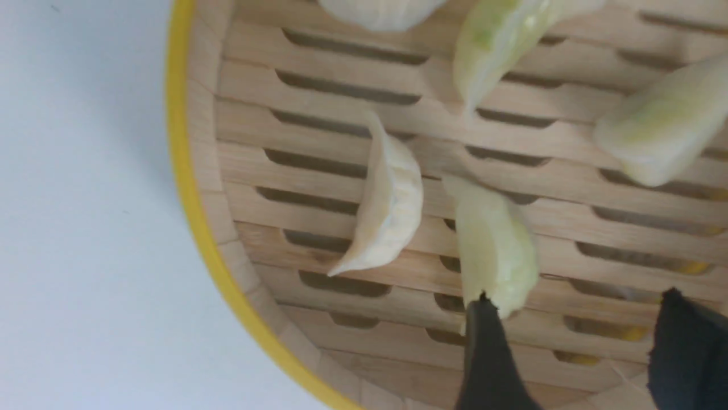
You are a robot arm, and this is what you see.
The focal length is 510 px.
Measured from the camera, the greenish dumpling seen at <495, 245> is 0.19 metres away.
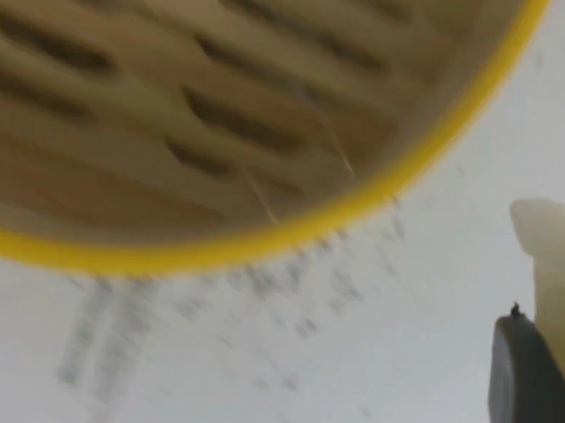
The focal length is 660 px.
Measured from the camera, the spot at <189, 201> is 0.18 metres away.
